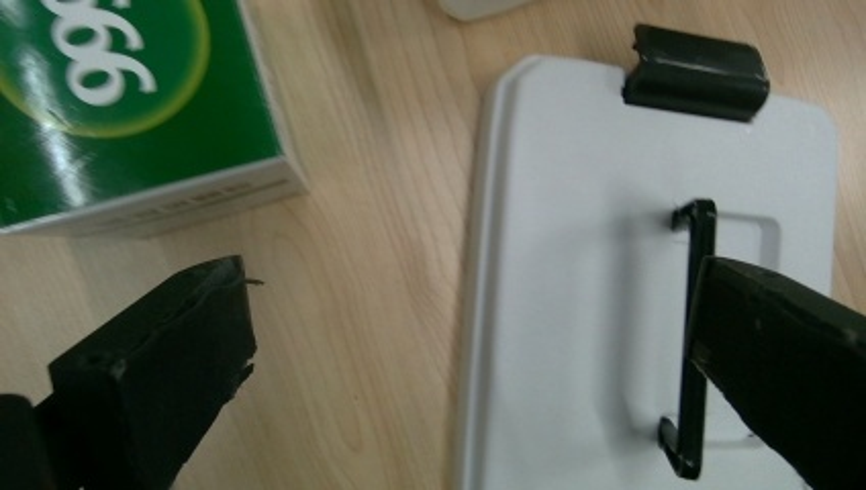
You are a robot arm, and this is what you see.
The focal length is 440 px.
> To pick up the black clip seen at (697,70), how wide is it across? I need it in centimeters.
Close to 3.4 centimeters.
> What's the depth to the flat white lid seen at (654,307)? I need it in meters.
The depth is 0.201 meters.
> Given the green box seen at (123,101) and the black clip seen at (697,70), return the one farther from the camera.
Probably the black clip.
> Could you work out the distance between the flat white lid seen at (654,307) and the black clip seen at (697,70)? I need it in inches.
It's about 4.2 inches.
